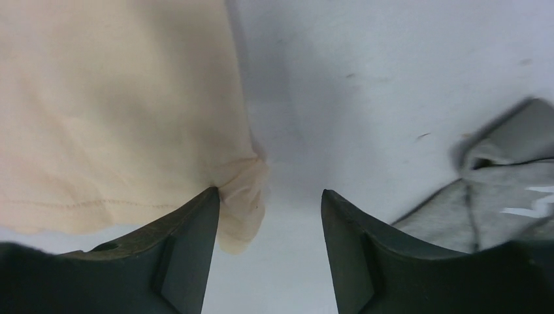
distance from camera to the spot at pixel column 402, row 36? Roughly is fine. That's 122 mm.
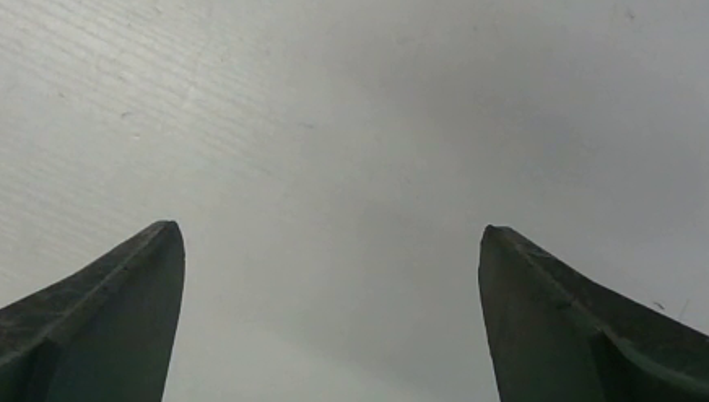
distance from camera to the spot at pixel column 20, row 235? Roughly is fine. That's 268 mm.
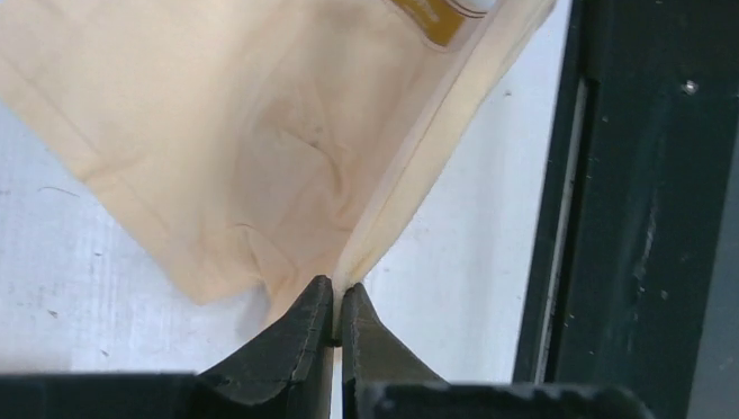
distance from camera to the spot at pixel column 531, row 184? Roughly is fine. That's 333 mm.
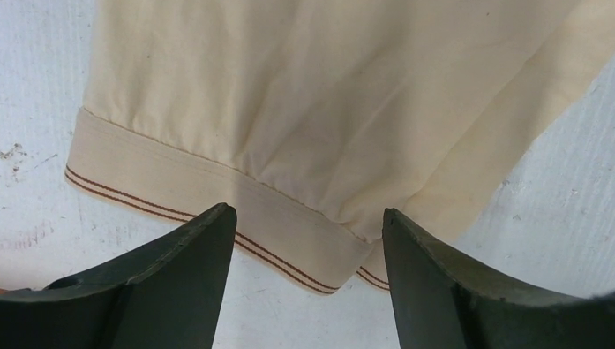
distance from camera to the spot at pixel column 274, row 348? Roughly is fine. That's 210 mm.
